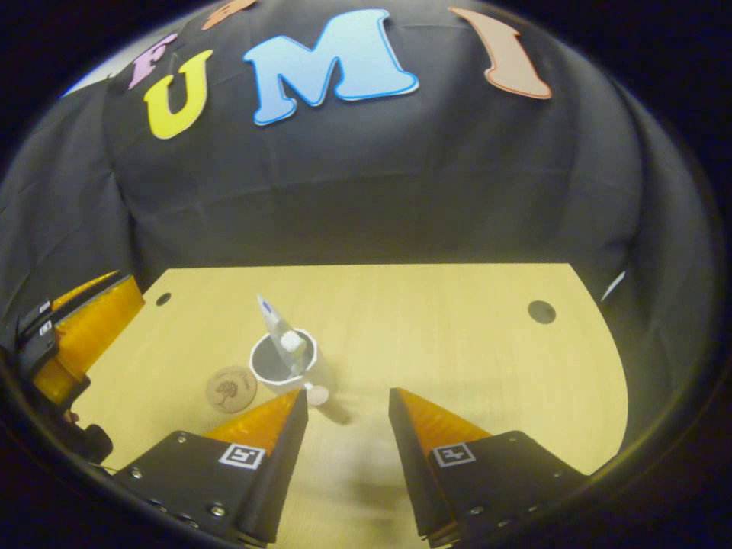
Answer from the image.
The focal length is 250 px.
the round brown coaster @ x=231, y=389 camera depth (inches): 10.4
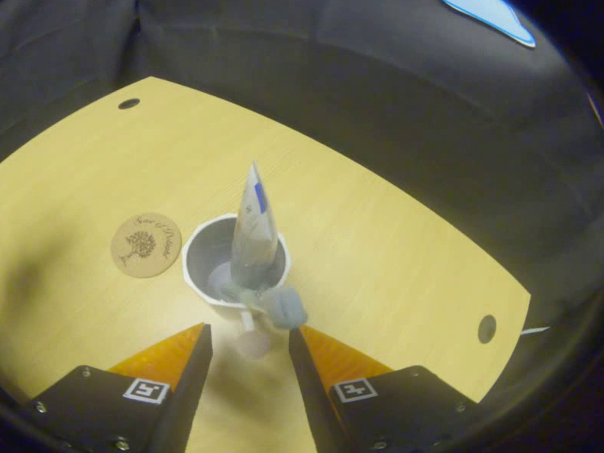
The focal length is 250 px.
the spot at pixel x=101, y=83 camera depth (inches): 21.1
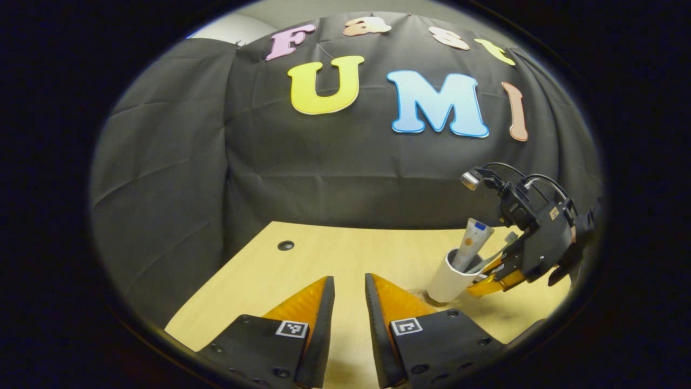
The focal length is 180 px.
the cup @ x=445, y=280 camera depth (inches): 10.8
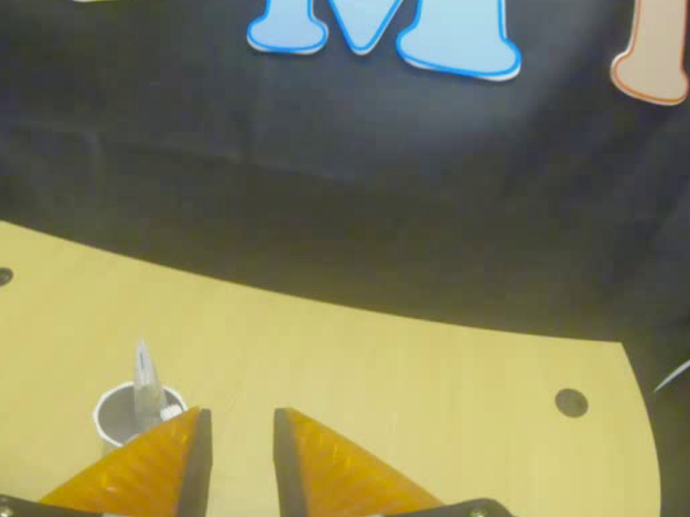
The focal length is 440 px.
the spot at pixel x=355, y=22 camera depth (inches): 18.1
